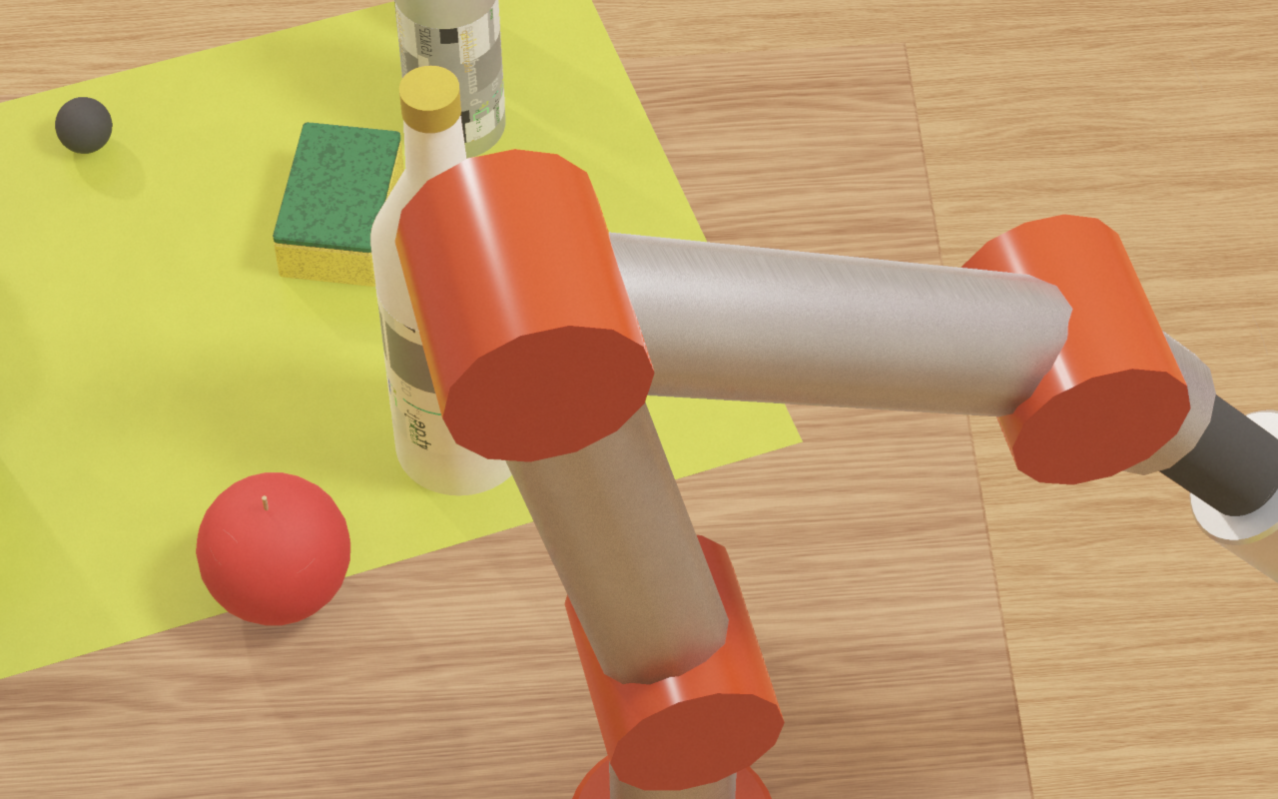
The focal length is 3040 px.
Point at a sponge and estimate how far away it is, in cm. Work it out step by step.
Location: (335, 202)
Opposite edges: (318, 279), (357, 126)
Span in pixels = sqrt((357 - 318)^2 + (279 - 126)^2) = 158 px
Real span: about 10.0 cm
Distance from the camera = focal length * real span / span in pixels = 3040 * 10.0 / 158 = 192.4 cm
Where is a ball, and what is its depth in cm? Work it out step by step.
Location: (83, 125)
Opposite edges: (55, 125), (112, 125)
Span in pixels = 112 - 55 = 57 px
Real span: about 3.4 cm
Distance from the camera = focal length * real span / span in pixels = 3040 * 3.4 / 57 = 181.3 cm
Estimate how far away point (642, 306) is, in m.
1.191
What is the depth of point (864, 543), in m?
1.710
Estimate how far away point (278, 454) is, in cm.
174.9
